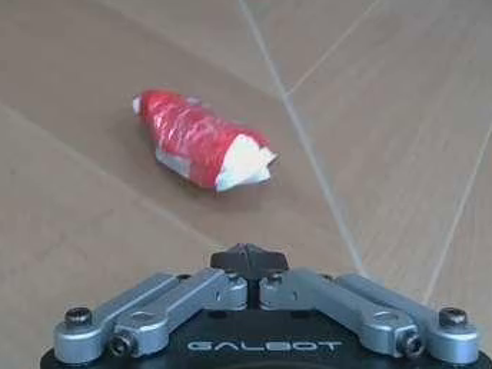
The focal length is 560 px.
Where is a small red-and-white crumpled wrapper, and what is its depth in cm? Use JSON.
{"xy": [202, 140], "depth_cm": 32.9}
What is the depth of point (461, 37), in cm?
57.2
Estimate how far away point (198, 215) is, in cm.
33.7
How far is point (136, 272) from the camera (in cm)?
30.0
